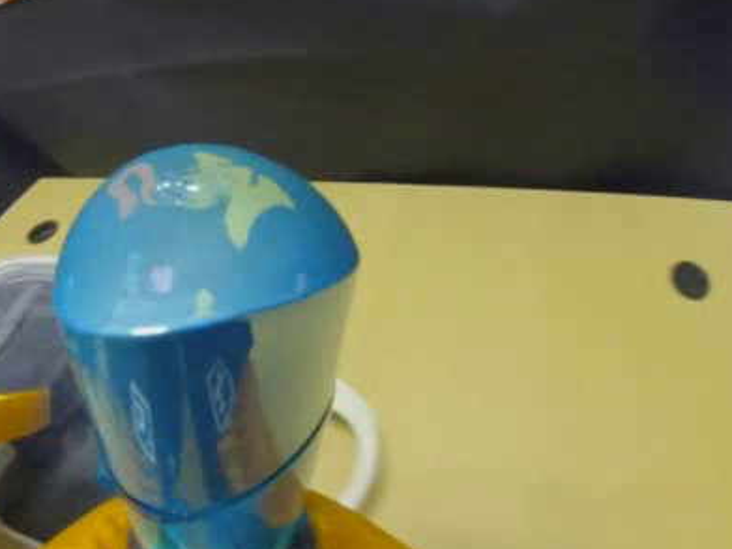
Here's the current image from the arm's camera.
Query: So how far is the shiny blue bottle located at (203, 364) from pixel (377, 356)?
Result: 48.2 centimetres.
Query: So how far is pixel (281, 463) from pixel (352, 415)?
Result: 38.1 centimetres.
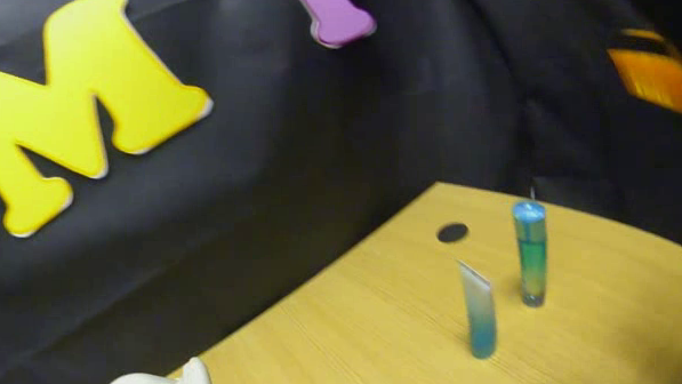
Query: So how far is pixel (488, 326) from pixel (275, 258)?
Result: 36.9 centimetres.
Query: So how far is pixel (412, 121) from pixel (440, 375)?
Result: 55.2 centimetres.
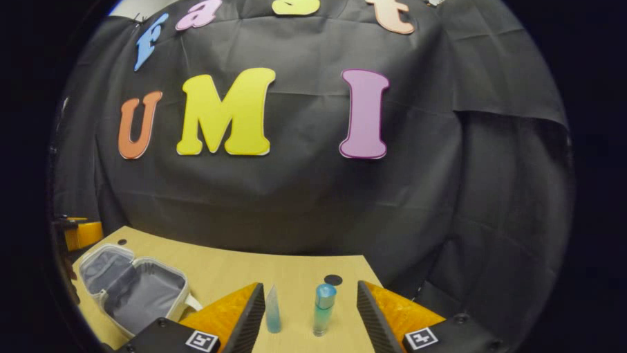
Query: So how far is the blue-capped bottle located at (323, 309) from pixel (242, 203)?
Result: 49.0 centimetres.
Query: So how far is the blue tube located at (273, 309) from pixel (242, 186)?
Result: 46.4 centimetres.
